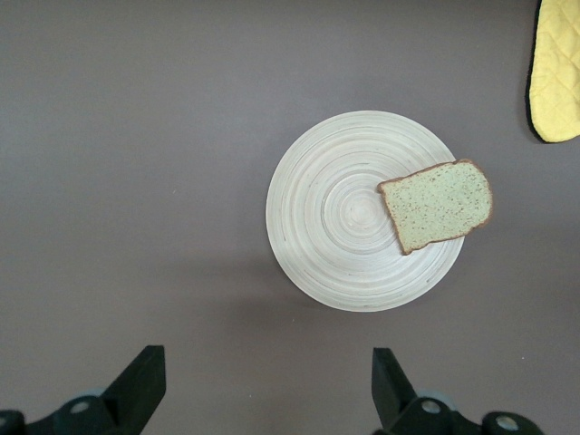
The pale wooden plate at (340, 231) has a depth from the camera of 55 cm.
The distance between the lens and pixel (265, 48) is 52 cm.
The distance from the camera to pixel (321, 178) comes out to 53 cm.
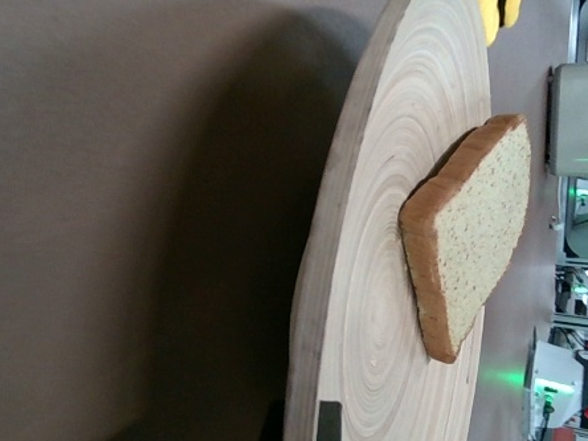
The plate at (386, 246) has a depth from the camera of 24 cm.
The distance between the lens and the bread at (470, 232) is 28 cm.
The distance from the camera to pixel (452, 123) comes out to 28 cm.
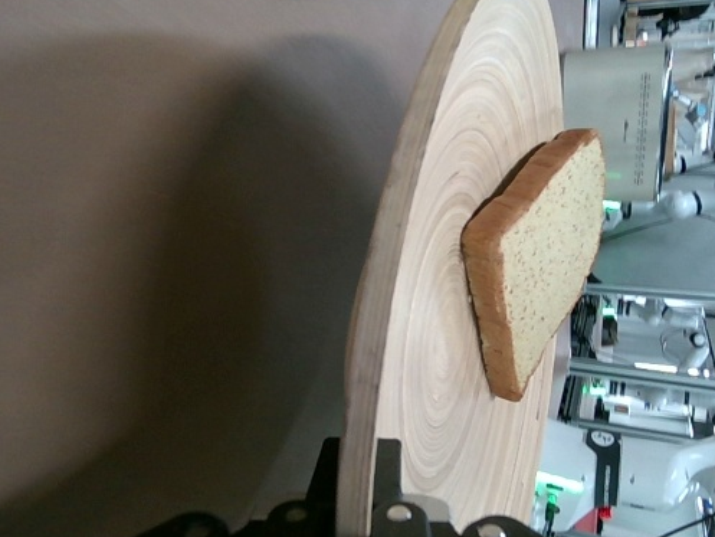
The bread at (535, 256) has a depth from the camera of 26 cm.
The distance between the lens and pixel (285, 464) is 24 cm.
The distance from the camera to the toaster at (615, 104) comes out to 80 cm.
